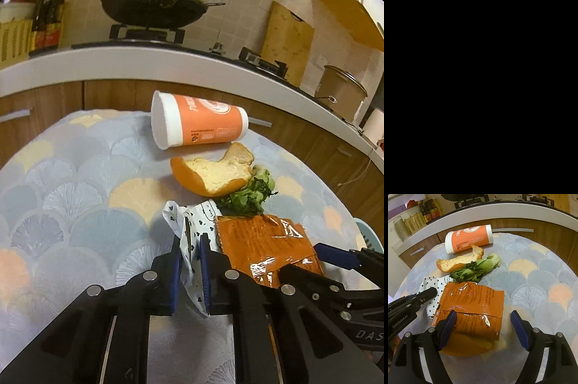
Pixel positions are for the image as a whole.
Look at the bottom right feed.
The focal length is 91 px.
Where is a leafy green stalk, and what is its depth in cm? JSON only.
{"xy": [479, 267], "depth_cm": 14.8}
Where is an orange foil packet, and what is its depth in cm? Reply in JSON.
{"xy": [470, 305], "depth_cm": 11.6}
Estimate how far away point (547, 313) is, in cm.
10.8
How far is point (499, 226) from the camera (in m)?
0.245
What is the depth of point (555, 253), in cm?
27.4
